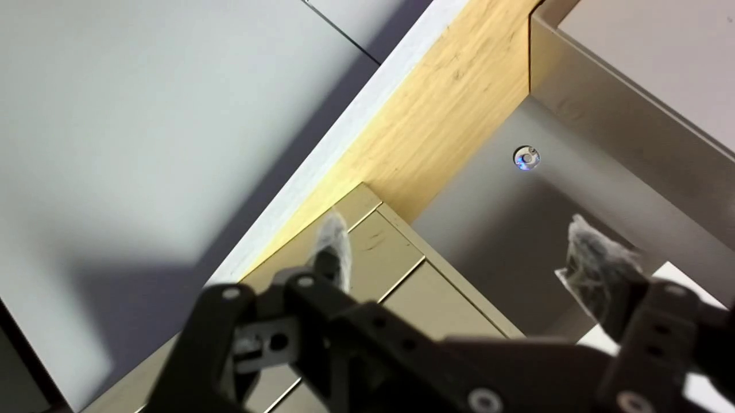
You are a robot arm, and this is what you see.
Okay, how far behind the spot at (669, 366) does the bottom drawer located at (442, 303) sit? Answer in a sentence. Answer: The distance from the camera to the bottom drawer located at (442, 303) minus the distance to the spot at (669, 366) comes out to 424 millimeters.
What distance separates the spot at (219, 89) from the camera? Answer in a sentence. Answer: The spot at (219, 89) sits 554 millimeters from the camera.
what depth is the spot at (600, 286) at
Answer in a sentence. Answer: The spot at (600, 286) appears at a camera distance of 136 millimeters.
